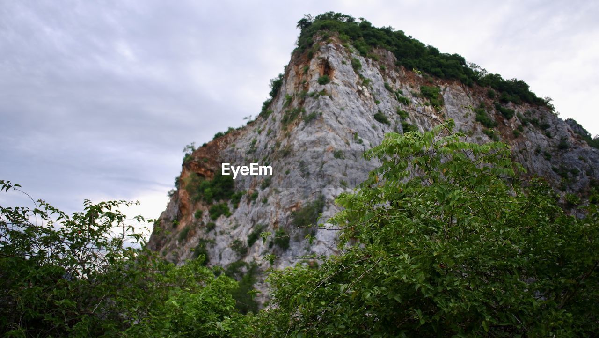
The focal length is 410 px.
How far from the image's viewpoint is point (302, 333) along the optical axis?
4406 millimetres

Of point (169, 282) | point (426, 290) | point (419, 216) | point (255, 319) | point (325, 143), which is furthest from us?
point (325, 143)

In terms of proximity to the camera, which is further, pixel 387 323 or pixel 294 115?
pixel 294 115

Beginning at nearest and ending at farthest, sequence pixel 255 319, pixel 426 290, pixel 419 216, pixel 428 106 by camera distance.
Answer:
pixel 426 290 → pixel 419 216 → pixel 255 319 → pixel 428 106

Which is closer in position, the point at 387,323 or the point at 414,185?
the point at 387,323

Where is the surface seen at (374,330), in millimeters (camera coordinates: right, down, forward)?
(739, 1587, 4043)

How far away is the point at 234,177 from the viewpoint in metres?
32.7

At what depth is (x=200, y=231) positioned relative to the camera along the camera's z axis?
98.7ft

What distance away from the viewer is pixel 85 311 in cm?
614

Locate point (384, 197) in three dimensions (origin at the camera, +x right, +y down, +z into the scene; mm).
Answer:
(1141, 387, 5516)

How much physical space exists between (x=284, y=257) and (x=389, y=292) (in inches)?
738

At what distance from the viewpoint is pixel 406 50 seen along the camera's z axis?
39.1m

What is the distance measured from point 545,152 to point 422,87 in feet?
43.1

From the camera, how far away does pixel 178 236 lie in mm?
31391

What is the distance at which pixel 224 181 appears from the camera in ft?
108

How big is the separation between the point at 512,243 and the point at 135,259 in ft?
20.1

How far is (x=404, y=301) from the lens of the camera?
13.2 feet

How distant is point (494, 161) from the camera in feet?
18.2

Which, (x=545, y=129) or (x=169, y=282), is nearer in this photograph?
(x=169, y=282)

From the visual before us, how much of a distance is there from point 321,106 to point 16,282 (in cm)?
2304

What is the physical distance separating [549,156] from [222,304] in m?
37.7

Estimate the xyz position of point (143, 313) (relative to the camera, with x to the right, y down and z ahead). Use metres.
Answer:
(-2.68, 2.49, 7.06)

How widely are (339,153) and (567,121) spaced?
4254cm
